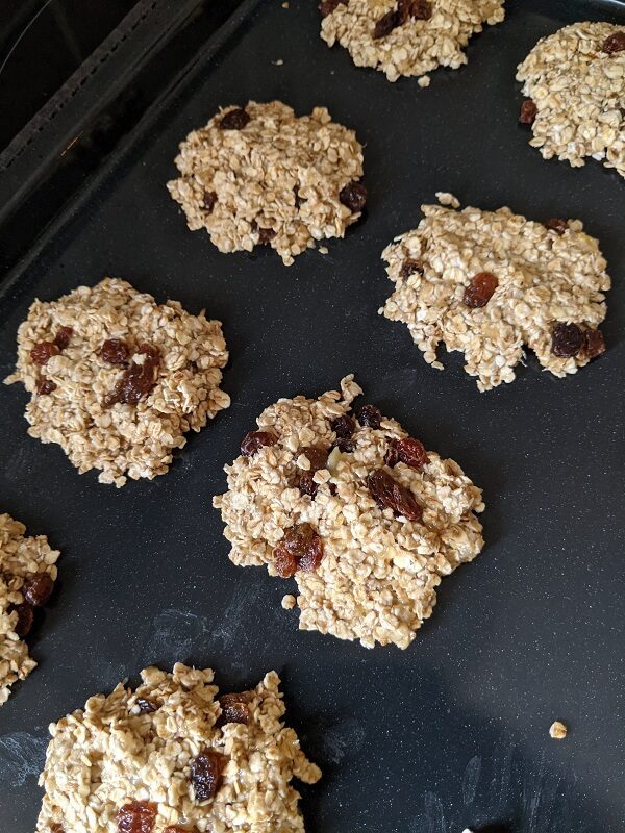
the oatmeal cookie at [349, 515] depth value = 13 inches
